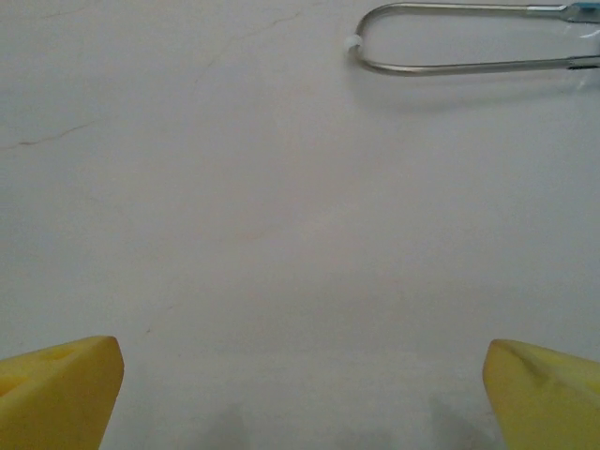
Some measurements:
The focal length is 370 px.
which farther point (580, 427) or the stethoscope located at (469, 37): The stethoscope located at (469, 37)
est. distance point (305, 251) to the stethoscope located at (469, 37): 180 millimeters
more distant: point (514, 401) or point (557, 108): Point (557, 108)
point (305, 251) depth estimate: 161 millimeters
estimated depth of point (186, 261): 166 millimeters
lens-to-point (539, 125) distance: 183 millimeters
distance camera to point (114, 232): 179 millimeters
